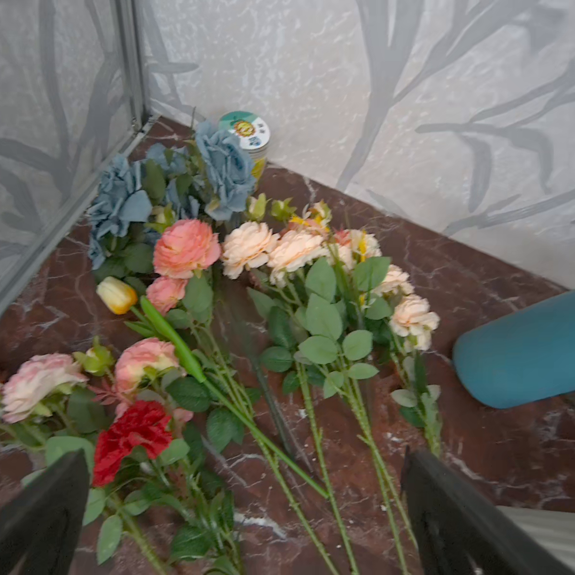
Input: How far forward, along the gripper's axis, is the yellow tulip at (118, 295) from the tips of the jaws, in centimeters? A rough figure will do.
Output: roughly 26 cm
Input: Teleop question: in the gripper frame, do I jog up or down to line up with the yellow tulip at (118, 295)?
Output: down
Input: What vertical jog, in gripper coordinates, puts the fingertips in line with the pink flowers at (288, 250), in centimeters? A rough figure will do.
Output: 4 cm down
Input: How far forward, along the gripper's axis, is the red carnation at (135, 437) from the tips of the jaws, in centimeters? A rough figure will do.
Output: roughly 11 cm
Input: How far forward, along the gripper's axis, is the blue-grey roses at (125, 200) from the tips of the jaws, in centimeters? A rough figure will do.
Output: roughly 31 cm
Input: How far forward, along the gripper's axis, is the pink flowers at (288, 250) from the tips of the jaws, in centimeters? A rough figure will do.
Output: roughly 28 cm
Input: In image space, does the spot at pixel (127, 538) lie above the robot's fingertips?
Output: no
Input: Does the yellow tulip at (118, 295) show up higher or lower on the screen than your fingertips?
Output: higher
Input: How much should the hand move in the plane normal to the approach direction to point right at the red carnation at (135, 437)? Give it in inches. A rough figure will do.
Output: 3 in left, 5 in down
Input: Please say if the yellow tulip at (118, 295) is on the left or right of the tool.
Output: left
